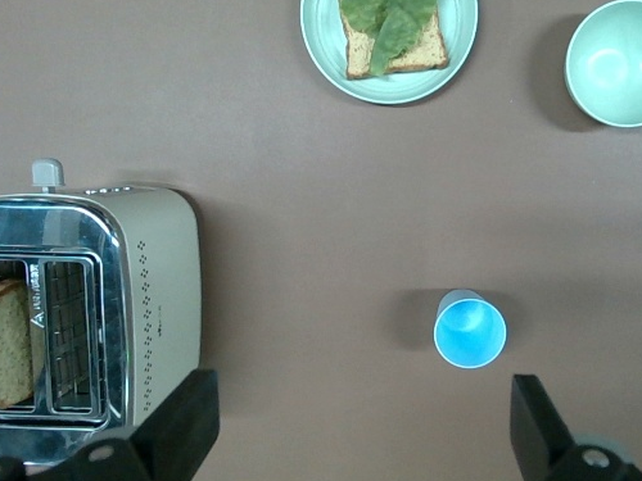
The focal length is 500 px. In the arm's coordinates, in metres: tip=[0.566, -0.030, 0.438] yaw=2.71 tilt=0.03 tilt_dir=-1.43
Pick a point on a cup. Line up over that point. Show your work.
Cup: pixel (471, 329)
Spot straight below the gripper: (394, 241)
Error right in the image ≈ 0.090 m
Error up in the image ≈ -0.105 m
Image right, in the arm's axes = (cos(yaw), sin(yaw)) = (cos(2.71), sin(2.71)) = (-0.908, 0.418)
Image up, in the arm's axes = (-sin(yaw), cos(yaw)) = (-0.418, -0.908)
Move = error right × image right + error up × image up = 0.090 × (-0.908, 0.418) + (-0.105) × (-0.418, -0.908) = (-0.038, 0.133) m
Target = tip + move = (0.566, -0.030) + (-0.038, 0.133) = (0.528, 0.103) m
Length of the move = √((-0.038)² + 0.133²) = 0.138 m
Lined up already (within 0.02 m)? 0.138 ≥ 0.02, so no
